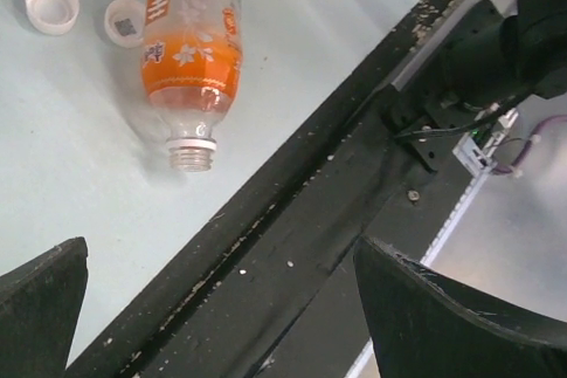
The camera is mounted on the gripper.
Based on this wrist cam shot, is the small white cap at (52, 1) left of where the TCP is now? yes
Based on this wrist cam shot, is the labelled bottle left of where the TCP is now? yes
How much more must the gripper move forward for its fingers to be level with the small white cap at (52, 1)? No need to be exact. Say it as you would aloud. twenty centimetres
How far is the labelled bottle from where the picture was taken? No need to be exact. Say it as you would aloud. twenty-six centimetres
